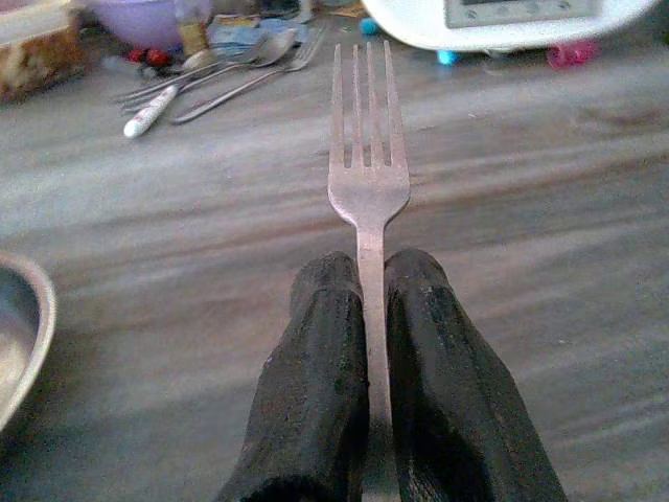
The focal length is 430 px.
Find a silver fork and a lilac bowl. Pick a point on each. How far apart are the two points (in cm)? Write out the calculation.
Silver fork: pixel (368, 196), depth ≈ 11.8 cm
Lilac bowl: pixel (144, 23), depth ≈ 41.9 cm
Difference across the image ≈ 28.3 cm
Depth difference = 41.9 − 11.8 = 30.1 cm
Total distance = √(difference across the image² + depth difference²) = √(28.3² + 30.1²) = 41.3 cm
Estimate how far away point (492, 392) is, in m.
0.06
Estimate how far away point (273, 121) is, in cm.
30.9
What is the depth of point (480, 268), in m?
0.18
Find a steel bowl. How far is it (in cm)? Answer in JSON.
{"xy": [26, 288], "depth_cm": 16.8}
